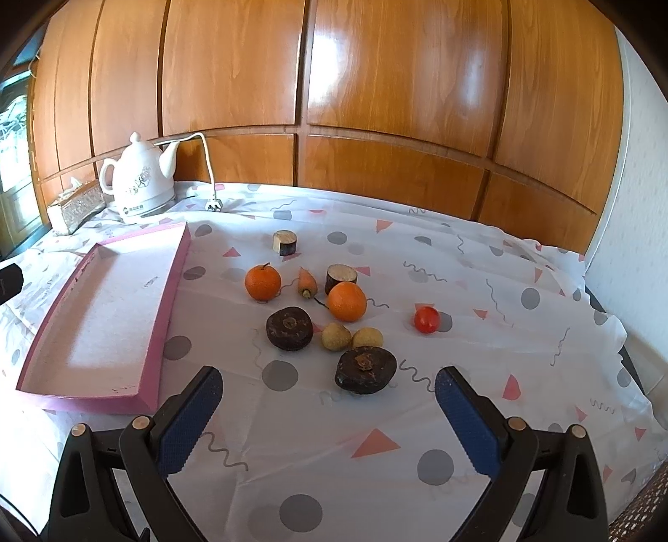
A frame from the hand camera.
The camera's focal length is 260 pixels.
the surface at (513, 243) to the surface at (184, 468) dist:
630 mm.
the surface at (355, 96) range from camera:
408 mm.
nearest to cam (the surface at (184, 468)|the surface at (513, 243)):
The surface at (184, 468).
camera depth of the surface at (321, 454):
145 mm.
